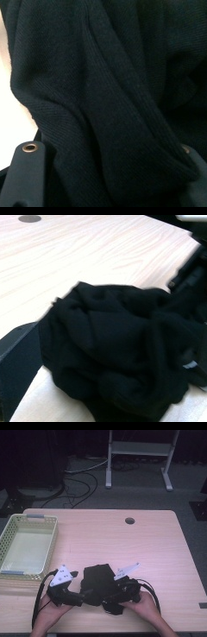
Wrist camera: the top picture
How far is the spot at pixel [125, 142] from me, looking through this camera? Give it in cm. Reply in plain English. The spot at pixel [125, 142] appears at a camera distance of 6.5cm.
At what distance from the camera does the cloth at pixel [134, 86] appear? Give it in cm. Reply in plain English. Seen from the camera, the cloth at pixel [134, 86] lies at a depth of 6.6cm.
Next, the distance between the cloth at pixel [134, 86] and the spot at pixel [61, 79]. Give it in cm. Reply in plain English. The spot at pixel [61, 79] lies at a distance from the cloth at pixel [134, 86] of about 3.0cm.
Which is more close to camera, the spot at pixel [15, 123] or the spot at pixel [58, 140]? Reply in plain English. From the camera's viewpoint, the closer of the spot at pixel [15, 123] and the spot at pixel [58, 140] is the spot at pixel [58, 140].
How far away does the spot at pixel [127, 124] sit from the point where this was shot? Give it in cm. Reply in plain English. Seen from the camera, the spot at pixel [127, 124] lies at a depth of 6.4cm.
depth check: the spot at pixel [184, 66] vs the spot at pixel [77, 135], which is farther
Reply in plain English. Of the two, the spot at pixel [184, 66] and the spot at pixel [77, 135], the farther is the spot at pixel [184, 66].
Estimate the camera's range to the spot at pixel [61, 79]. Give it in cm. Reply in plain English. The estimated depth of the spot at pixel [61, 79] from the camera is 7.7cm.
